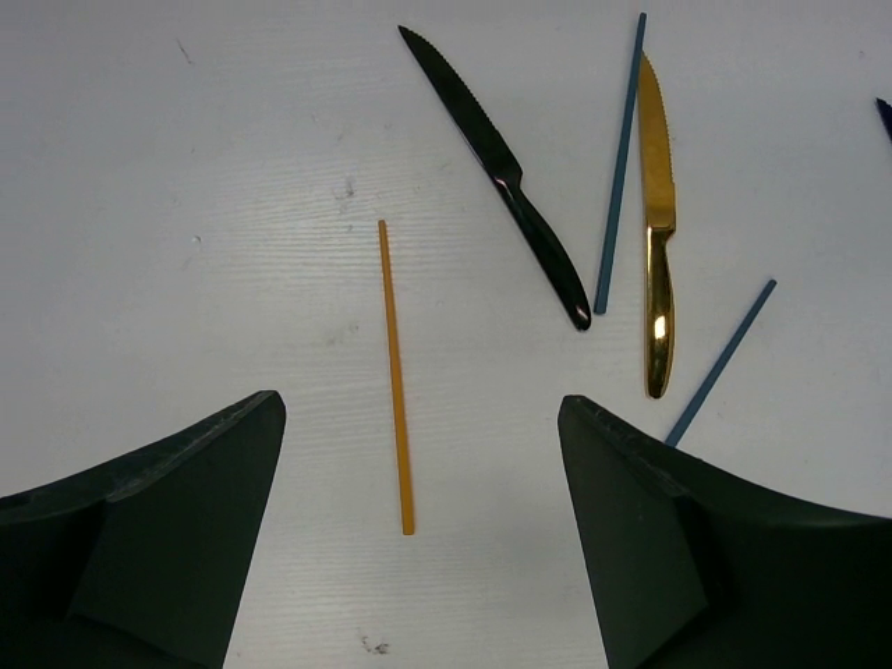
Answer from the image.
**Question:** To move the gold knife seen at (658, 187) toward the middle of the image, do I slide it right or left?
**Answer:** left

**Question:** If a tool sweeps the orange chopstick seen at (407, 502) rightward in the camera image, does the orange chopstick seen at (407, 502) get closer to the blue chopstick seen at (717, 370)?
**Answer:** yes

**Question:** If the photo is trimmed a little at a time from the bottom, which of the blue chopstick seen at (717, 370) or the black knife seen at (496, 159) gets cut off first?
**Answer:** the blue chopstick

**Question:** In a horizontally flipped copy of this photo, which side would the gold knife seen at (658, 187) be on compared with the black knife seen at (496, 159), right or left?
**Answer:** left

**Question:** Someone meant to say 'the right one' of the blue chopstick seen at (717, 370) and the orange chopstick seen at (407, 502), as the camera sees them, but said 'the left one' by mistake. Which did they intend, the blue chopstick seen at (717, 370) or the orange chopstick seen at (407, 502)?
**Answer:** the blue chopstick

